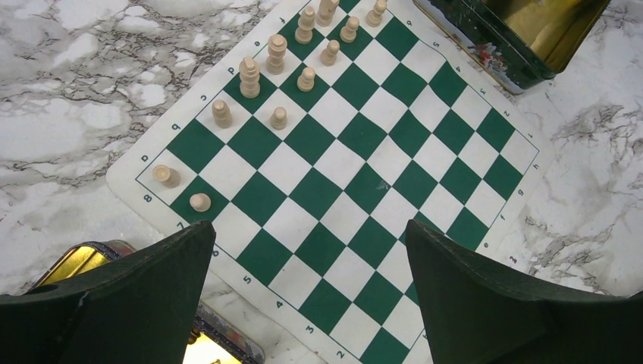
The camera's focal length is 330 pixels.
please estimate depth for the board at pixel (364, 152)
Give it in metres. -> Estimated at 0.324 m.
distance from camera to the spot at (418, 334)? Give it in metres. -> About 0.315 m from the camera.
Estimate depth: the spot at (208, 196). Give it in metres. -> Looks like 0.292 m.
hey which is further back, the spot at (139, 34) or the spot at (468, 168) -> Looks like the spot at (468, 168).
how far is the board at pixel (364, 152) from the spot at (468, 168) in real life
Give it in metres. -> Looks like 0.116 m.
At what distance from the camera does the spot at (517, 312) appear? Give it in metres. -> Roughly 0.064 m from the viewpoint.
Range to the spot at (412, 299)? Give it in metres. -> Somewhere near 0.318 m.
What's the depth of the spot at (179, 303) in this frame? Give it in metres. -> Close to 0.112 m.
